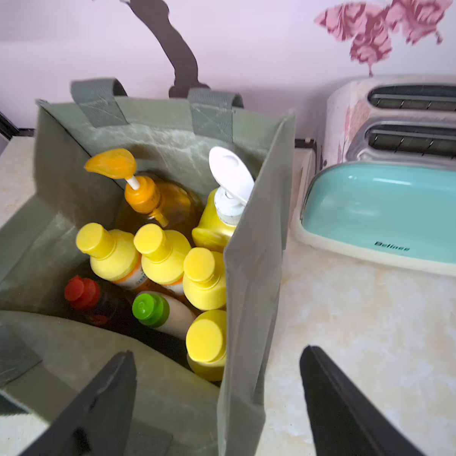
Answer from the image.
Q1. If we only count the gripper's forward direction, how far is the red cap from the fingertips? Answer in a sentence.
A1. Along the tool axis, the red cap sits beyond the tool tip by 14.2 cm.

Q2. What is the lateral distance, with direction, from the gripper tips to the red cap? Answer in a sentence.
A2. The horizontal offset in the image from the tool tip to the red cap is 14.3 cm to the left.

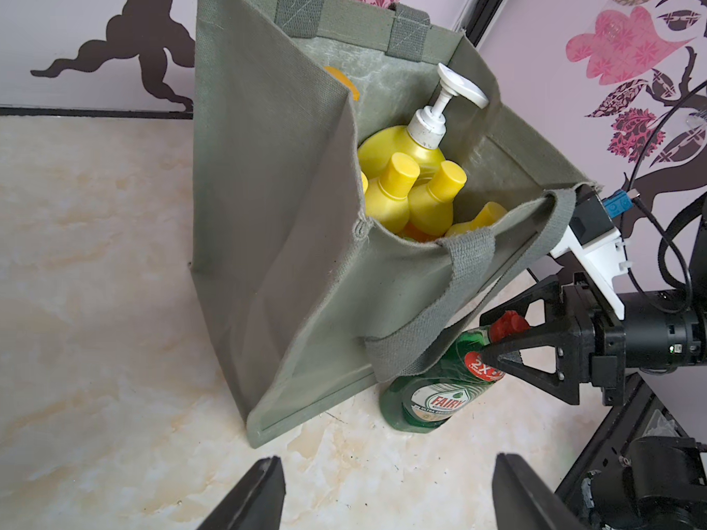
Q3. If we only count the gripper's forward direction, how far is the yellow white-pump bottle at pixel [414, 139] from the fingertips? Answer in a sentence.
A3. Along the tool axis, the yellow white-pump bottle at pixel [414, 139] sits beyond the tool tip by 30.5 cm.

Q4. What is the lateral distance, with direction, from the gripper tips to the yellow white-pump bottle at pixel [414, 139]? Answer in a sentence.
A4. The horizontal offset in the image from the tool tip to the yellow white-pump bottle at pixel [414, 139] is 2.9 cm to the right.

